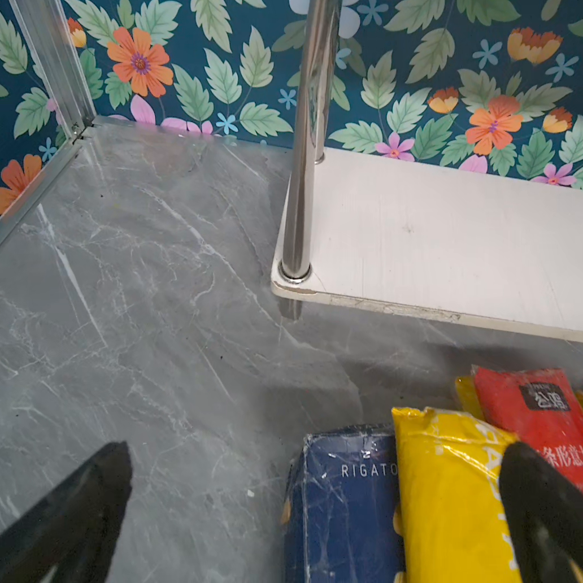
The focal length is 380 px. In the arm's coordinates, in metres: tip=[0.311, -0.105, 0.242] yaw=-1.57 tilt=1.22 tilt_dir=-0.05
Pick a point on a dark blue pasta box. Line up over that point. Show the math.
Dark blue pasta box: pixel (342, 506)
Going straight down, the gripper lands at: (270, 571)
Gap right in the image ≈ 0.039 m
Gap up in the image ≈ 0.025 m
Image right, in the arm's axes = (cos(yaw), sin(yaw)) = (cos(-1.57), sin(-1.57)) = (0.001, -1.000)
Image up, in the arm's axes = (-sin(yaw), cos(yaw)) = (1.000, 0.001)
Move = gap right · image right + gap up · image up = 0.039 · (0.001, -1.000) + 0.025 · (1.000, 0.001) = (0.025, -0.039) m
Goal = tip + move = (0.311, -0.105) + (0.025, -0.039) = (0.336, -0.144) m
Distance to move = √(0.025² + (-0.039)²) = 0.046 m
Already lined up (within 0.02 m)? 0.046 ≥ 0.02, so no
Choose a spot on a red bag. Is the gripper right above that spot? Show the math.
Red bag: pixel (530, 405)
Going straight down, the gripper lands at: (270, 571)
Gap right in the image ≈ 0.180 m
Gap up in the image ≈ 0.084 m
Image right, in the arm's axes = (cos(yaw), sin(yaw)) = (cos(-1.57), sin(-1.57)) = (0.001, -1.000)
Image up, in the arm's axes = (-sin(yaw), cos(yaw)) = (1.000, 0.001)
Move = gap right · image right + gap up · image up = 0.180 · (0.001, -1.000) + 0.084 · (1.000, 0.001) = (0.084, -0.180) m
Goal = tip + move = (0.311, -0.105) + (0.084, -0.180) = (0.395, -0.285) m
Distance to move = √(0.084² + (-0.180)²) = 0.199 m
Lined up (within 0.02 m)? 0.199 ≥ 0.02, so no
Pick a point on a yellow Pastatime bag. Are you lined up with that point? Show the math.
Yellow Pastatime bag: pixel (458, 546)
Going straight down, the gripper lands at: (270, 571)
Gap right in the image ≈ 0.099 m
Gap up in the image ≈ 0.003 m
Image right, in the arm's axes = (cos(yaw), sin(yaw)) = (cos(-1.57), sin(-1.57)) = (0.001, -1.000)
Image up, in the arm's axes = (-sin(yaw), cos(yaw)) = (1.000, 0.001)
Move = gap right · image right + gap up · image up = 0.099 · (0.001, -1.000) + 0.003 · (1.000, 0.001) = (0.003, -0.099) m
Goal = tip + move = (0.311, -0.105) + (0.003, -0.099) = (0.314, -0.204) m
Distance to move = √(0.003² + (-0.099)²) = 0.099 m
Lined up (within 0.02 m)? 0.099 ≥ 0.02, so no
